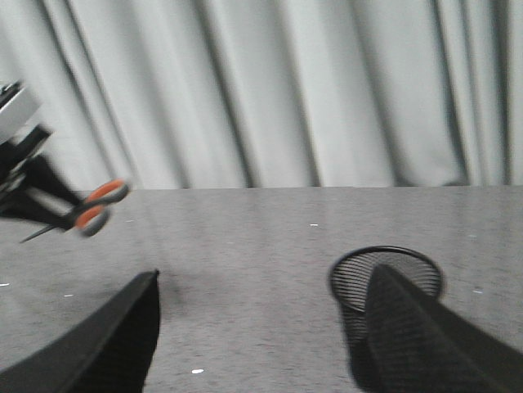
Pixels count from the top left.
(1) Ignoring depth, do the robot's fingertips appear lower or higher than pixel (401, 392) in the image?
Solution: Higher
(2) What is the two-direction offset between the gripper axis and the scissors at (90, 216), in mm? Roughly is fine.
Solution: Left 181 mm, down 107 mm
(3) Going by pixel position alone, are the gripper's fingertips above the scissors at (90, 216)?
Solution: No
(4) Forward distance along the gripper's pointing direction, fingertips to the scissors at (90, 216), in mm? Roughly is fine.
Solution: 293 mm
